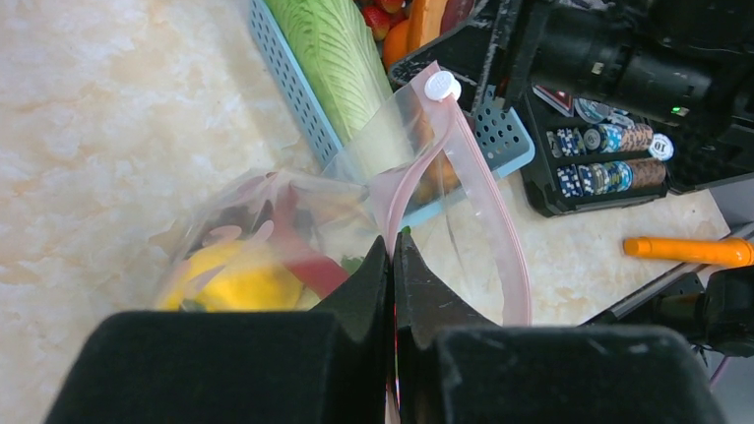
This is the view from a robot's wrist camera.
How far forward must the end effector still travel before its fingertips draw even with the blue basket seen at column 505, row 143?
Options: 271 mm | 1027 mm | 528 mm | 2000 mm
Answer:
271 mm
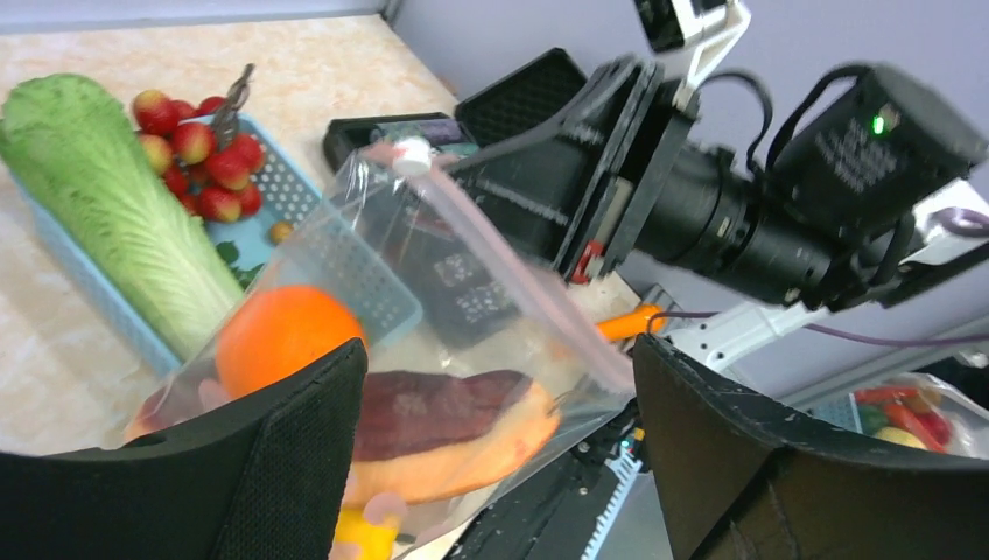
How far forward must the end effector still travel before its fingertips draw even with the green cabbage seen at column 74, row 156?
Options: 63 mm | 218 mm | 117 mm | 34 mm
Answer:
218 mm
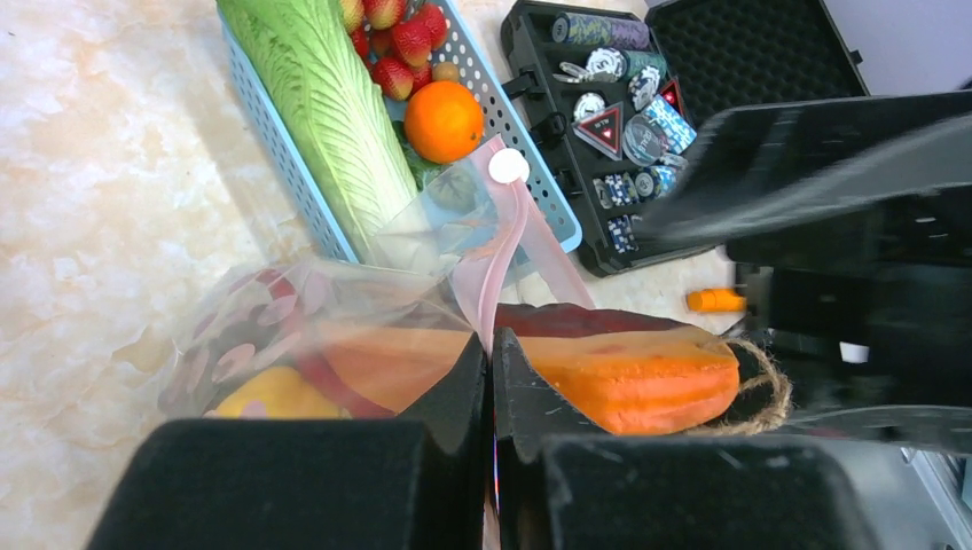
How far forward must the end effector still travel before its fingertips draw even with the green cabbage seen at column 288, row 31?
Options: 265 mm | 182 mm
Answer:
265 mm
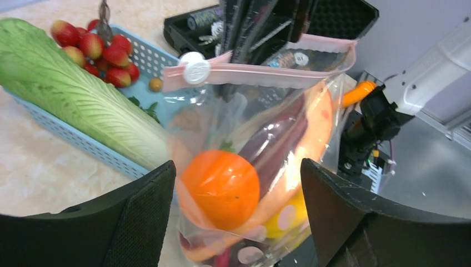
How far forward must the end effector still travel before its fingertips draw even with the blue basket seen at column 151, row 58?
Options: 595 mm | 316 mm
Answer:
316 mm
